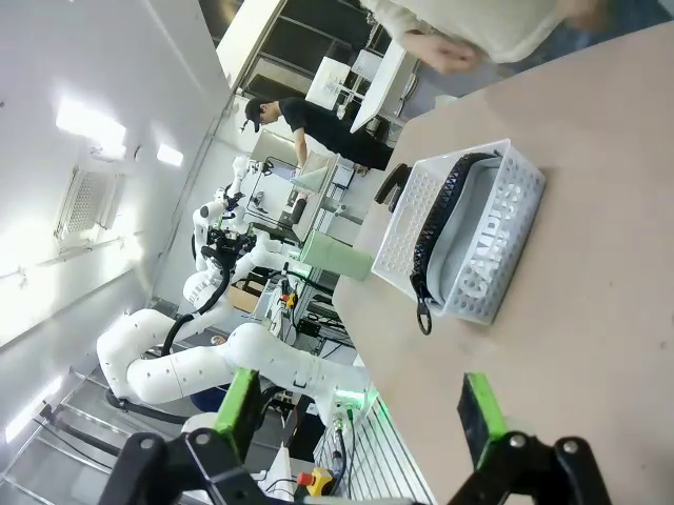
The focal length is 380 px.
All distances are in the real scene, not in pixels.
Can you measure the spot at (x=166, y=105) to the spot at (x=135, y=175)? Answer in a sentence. A straight line from the spot at (x=166, y=105) to the spot at (x=135, y=175) would be 2.7 feet long.
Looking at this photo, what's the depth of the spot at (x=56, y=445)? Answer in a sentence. The photo places the spot at (x=56, y=445) at a depth of 8.7 feet.
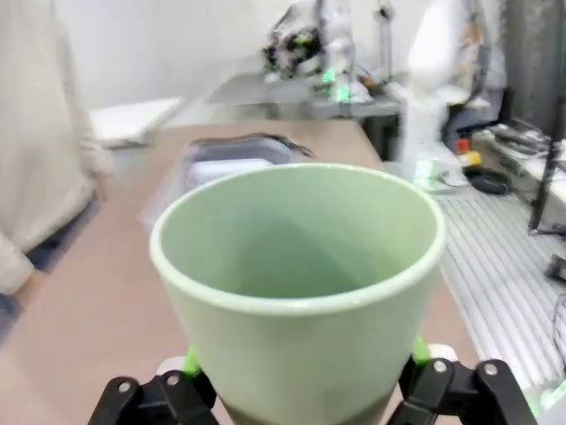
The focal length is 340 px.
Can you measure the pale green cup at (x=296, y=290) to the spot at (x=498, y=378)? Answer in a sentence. A straight line from the pale green cup at (x=296, y=290) to the spot at (x=498, y=378) would be 0.3 feet long.
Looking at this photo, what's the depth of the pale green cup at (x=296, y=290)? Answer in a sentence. The photo places the pale green cup at (x=296, y=290) at a depth of 0.5 feet.
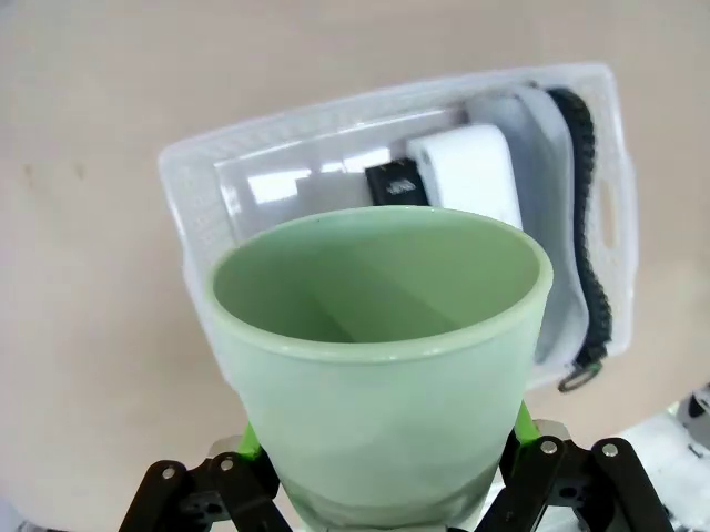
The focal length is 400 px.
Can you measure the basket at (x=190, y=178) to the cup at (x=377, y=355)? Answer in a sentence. A straight line from the basket at (x=190, y=178) to the cup at (x=377, y=355) would be 0.8 feet long.
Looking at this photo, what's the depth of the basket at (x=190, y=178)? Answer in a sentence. The photo places the basket at (x=190, y=178) at a depth of 0.9 feet.
